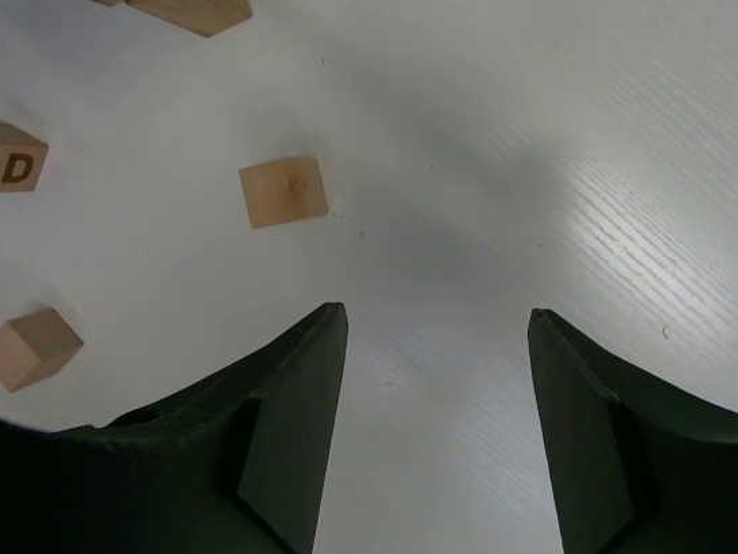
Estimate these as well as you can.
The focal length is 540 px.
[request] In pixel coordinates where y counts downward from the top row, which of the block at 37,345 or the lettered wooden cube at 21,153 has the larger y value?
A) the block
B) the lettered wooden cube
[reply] A
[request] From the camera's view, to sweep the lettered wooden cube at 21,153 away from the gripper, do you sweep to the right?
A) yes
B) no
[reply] B
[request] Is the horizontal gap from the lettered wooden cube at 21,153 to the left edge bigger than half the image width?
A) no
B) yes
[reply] A
